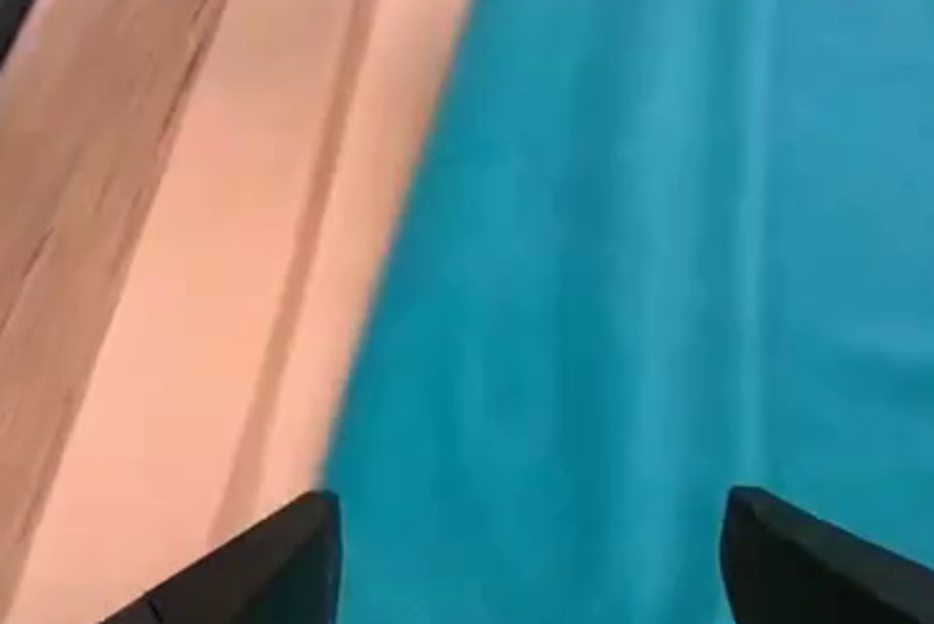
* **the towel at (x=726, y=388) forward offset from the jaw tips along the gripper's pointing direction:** 12 centimeters
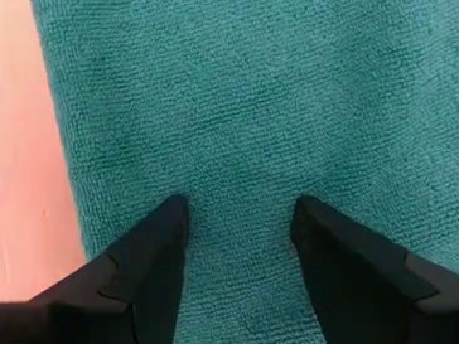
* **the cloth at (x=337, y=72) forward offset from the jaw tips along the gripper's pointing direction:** 1 centimeter
